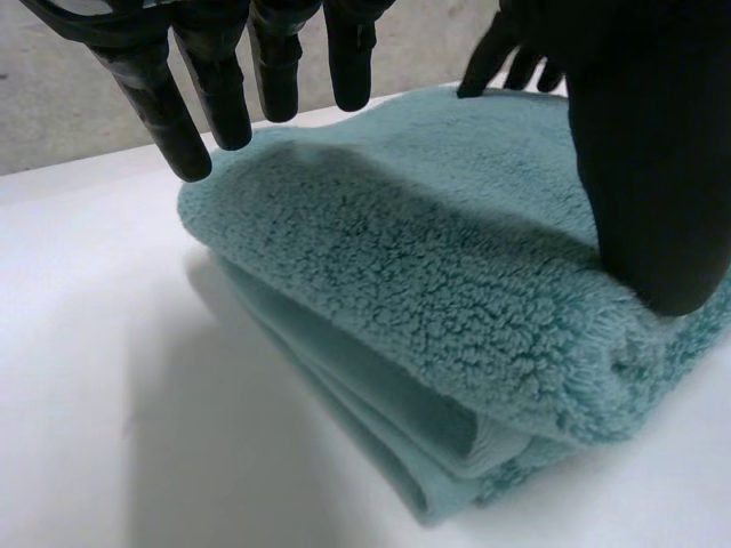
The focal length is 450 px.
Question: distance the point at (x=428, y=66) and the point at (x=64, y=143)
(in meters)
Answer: 0.545 meters

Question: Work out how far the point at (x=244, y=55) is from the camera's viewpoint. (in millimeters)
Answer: 597 millimeters

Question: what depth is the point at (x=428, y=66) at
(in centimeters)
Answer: 74.1 centimeters

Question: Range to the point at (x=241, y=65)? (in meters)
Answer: 0.600 meters

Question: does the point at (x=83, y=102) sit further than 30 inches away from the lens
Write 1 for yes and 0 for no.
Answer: 0

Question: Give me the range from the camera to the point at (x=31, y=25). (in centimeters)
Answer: 48.5 centimeters

